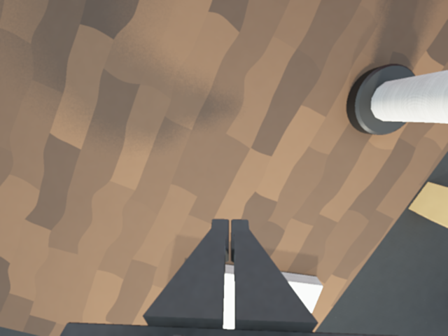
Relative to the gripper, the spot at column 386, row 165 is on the right.
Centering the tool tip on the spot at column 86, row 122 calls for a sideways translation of 186 millimetres left.
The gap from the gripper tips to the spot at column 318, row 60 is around 251 millimetres.
